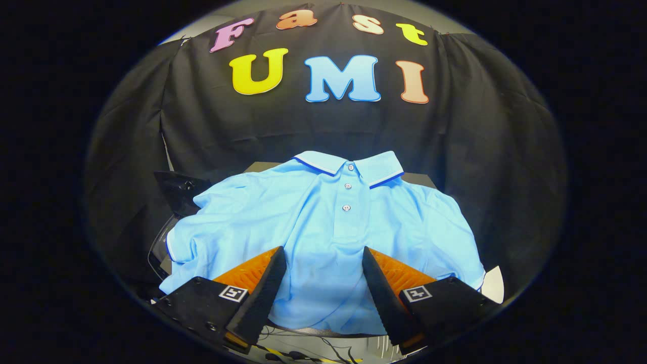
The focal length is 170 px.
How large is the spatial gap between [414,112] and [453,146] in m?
0.325

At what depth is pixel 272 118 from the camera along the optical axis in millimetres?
725

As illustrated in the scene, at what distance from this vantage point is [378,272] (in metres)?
0.103

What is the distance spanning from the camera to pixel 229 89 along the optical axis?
1.936ft

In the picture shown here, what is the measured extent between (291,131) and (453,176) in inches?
37.39

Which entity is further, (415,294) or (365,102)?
(365,102)

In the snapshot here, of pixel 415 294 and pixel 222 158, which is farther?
pixel 222 158

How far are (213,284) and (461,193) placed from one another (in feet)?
3.556

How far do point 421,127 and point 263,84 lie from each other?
866 mm

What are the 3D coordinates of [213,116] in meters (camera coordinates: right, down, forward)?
(-0.613, -0.445, 0.639)

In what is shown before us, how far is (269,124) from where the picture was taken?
2.436ft

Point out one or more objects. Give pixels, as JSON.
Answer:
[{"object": "light-blue polo shirt", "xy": [324, 223]}]

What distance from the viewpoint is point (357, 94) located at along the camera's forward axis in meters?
0.656

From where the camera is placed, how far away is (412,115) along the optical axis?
2.312ft

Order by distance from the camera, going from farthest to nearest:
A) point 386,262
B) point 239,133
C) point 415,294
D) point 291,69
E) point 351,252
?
point 239,133 → point 291,69 → point 351,252 → point 386,262 → point 415,294

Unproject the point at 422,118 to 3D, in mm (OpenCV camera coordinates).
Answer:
(506, -436, 707)

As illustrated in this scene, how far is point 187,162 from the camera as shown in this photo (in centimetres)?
68.6

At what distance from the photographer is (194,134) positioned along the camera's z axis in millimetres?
639
